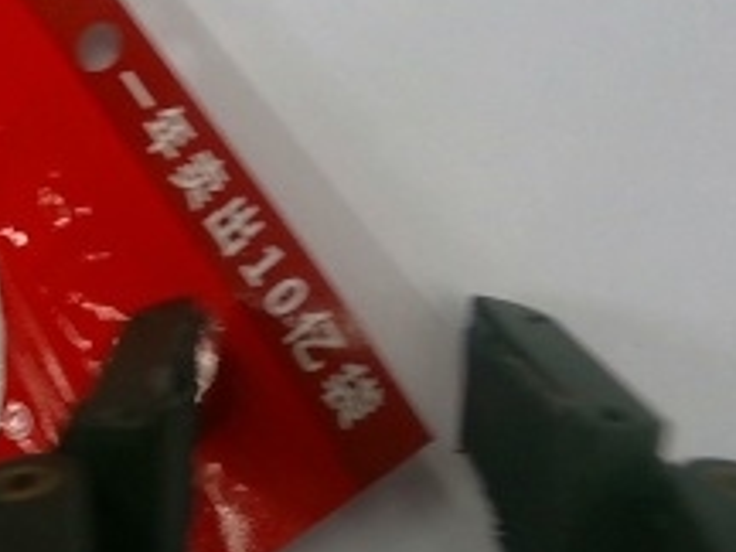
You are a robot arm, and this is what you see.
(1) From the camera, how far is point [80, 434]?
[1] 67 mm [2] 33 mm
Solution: 1
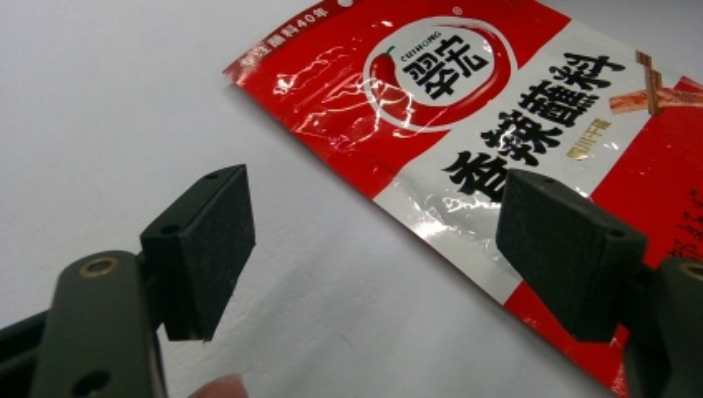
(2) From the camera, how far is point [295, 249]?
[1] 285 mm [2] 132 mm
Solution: 2
